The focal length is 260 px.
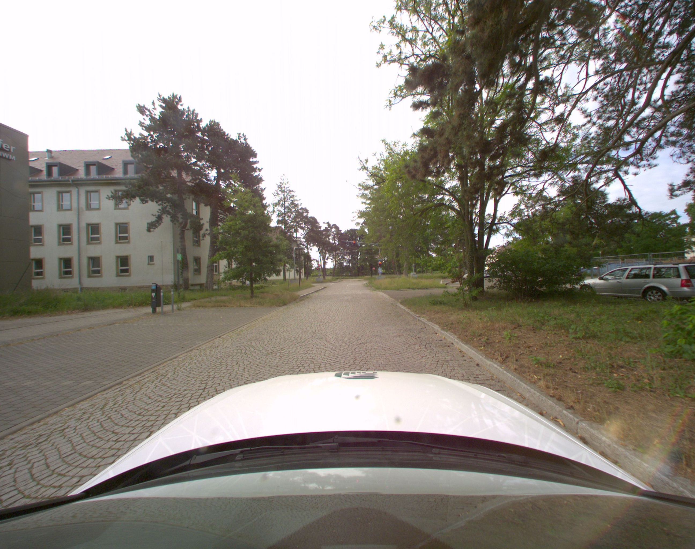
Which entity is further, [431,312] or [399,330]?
[431,312]

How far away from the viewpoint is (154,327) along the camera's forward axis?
9074mm

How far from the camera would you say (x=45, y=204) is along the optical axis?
2720cm

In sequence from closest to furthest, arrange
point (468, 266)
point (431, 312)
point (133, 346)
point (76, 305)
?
point (133, 346)
point (431, 312)
point (468, 266)
point (76, 305)

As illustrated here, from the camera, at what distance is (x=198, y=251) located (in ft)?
104

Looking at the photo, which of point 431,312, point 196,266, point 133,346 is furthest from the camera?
point 196,266

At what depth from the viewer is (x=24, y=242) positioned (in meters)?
15.0

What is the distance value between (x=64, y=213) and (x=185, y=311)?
27253 millimetres

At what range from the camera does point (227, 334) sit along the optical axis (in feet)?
25.4

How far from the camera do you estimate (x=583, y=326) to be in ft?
16.1

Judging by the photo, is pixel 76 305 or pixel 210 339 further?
pixel 76 305

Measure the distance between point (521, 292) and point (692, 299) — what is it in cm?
808

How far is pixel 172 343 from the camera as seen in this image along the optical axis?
22.7ft

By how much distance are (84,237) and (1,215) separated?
16.0 m

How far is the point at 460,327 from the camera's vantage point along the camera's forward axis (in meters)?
6.28

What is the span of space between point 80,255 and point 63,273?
2880mm

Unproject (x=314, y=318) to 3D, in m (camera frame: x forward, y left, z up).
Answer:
(9.47, 1.37, -1.62)

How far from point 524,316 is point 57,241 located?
135ft

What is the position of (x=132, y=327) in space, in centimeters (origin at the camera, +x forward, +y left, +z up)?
(895, 756, -187)

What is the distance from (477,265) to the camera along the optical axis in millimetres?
12139

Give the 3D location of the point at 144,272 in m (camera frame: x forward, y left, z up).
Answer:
(27.11, 21.68, 0.03)

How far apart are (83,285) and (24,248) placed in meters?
15.5

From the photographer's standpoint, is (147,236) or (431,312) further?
(147,236)
